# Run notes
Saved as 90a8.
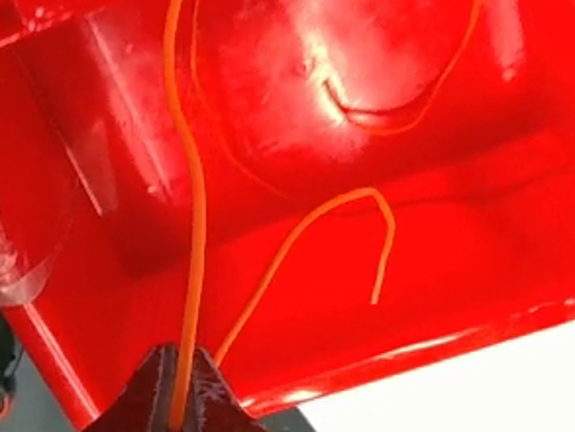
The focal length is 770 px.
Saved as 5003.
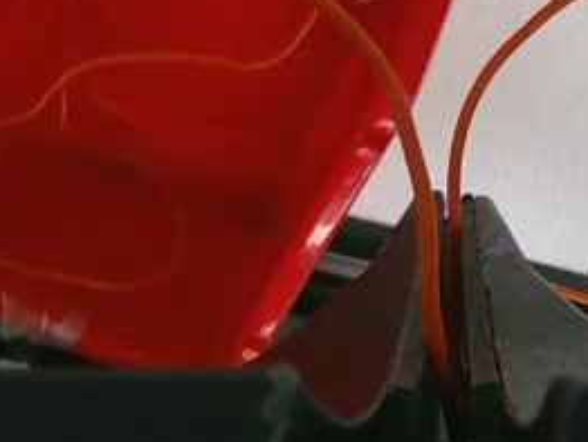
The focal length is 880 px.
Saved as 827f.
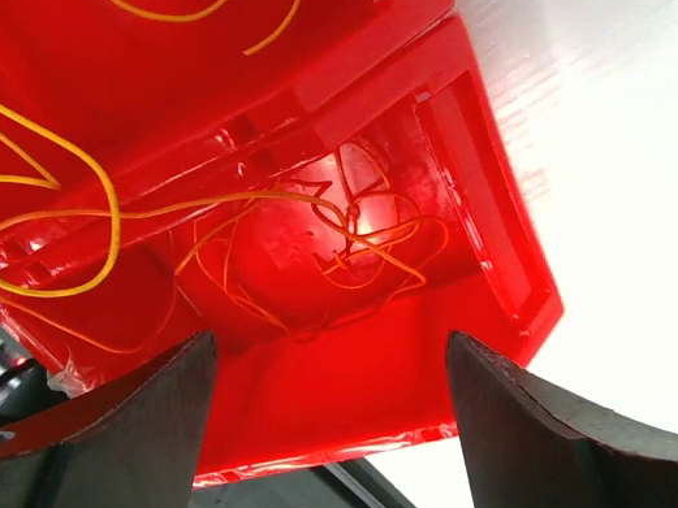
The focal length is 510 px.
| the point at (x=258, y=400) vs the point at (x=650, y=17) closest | The point at (x=650, y=17). |
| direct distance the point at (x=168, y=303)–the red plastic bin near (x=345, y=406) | 10.2 centimetres. |
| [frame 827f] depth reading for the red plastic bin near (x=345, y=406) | 19.7 centimetres. |
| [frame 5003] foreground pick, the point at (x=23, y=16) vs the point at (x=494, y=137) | The point at (x=23, y=16). |
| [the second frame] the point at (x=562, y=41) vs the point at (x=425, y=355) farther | The point at (x=562, y=41). |
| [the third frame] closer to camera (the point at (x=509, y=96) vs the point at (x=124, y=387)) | The point at (x=124, y=387). |
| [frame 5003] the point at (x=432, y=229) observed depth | 12.1 centimetres. |
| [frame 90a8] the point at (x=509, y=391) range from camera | 30.1 centimetres. |
